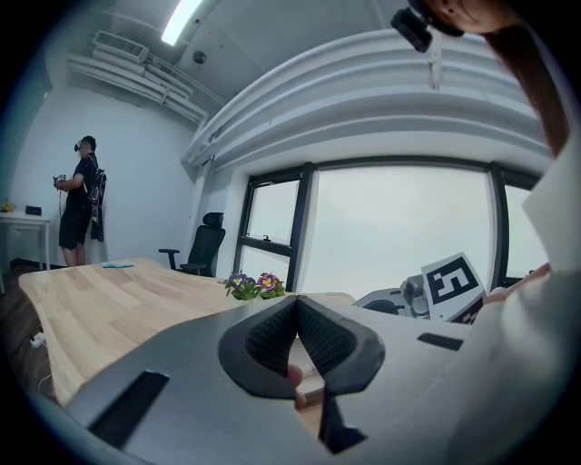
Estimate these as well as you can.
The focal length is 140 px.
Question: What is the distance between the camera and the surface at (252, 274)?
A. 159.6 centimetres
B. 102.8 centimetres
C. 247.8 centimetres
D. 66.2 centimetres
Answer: A. 159.6 centimetres

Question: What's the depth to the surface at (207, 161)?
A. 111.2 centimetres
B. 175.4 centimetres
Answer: B. 175.4 centimetres

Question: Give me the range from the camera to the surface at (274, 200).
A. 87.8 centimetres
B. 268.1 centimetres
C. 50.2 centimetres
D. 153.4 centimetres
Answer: D. 153.4 centimetres

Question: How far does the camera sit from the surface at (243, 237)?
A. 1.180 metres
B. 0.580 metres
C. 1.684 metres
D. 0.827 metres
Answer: C. 1.684 metres

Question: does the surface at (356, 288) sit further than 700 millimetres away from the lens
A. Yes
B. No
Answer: A. Yes

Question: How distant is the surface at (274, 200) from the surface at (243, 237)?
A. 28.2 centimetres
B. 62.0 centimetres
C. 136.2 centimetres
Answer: B. 62.0 centimetres

